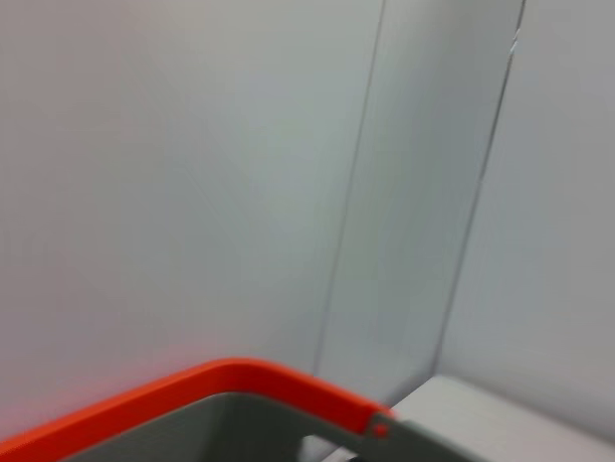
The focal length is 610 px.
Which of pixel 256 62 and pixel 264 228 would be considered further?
pixel 264 228

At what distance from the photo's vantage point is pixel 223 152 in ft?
1.334

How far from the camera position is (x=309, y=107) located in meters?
0.471

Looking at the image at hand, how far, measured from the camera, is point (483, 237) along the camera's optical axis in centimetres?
89.0

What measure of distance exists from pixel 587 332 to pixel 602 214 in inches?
6.28

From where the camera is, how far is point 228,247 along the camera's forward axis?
1.449ft

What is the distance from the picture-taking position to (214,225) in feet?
1.385

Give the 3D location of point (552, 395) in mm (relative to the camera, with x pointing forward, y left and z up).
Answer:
(861, -341, -229)

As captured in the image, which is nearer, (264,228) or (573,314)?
(264,228)

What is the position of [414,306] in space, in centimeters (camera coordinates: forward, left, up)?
(80.1, -14.0, -9.9)

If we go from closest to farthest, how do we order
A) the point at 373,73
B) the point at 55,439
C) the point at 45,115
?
the point at 45,115
the point at 55,439
the point at 373,73

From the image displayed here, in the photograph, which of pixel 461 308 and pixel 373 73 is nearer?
pixel 373 73

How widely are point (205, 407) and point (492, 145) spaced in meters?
0.594

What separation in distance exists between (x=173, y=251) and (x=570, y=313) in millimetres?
631

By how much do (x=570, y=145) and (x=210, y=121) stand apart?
0.586 meters

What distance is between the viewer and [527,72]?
2.713ft

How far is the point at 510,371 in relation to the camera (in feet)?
2.922

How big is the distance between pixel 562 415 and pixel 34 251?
0.766 metres

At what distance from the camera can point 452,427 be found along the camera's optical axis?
775 mm

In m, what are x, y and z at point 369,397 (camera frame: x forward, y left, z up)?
(0.751, -0.076, -0.204)

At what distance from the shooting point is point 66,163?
31.4 centimetres

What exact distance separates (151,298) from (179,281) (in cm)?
2.5

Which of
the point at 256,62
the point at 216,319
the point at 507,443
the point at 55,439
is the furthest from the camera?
the point at 507,443
